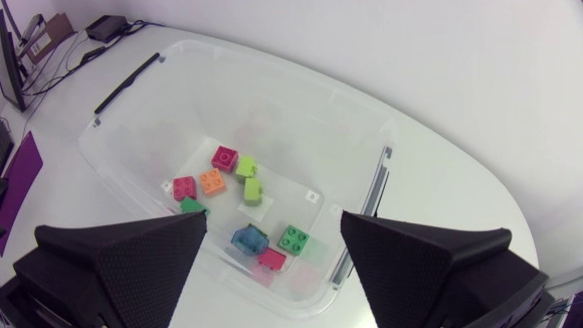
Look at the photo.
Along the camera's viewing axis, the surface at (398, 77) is 402 millimeters out.
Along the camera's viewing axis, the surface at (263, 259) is 264 millimeters out.
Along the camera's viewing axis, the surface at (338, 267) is 143 millimeters out.
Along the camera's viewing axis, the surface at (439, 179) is 377 millimeters out.
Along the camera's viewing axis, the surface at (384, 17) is 314 millimeters out.
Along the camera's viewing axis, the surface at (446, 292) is 38 millimeters out.
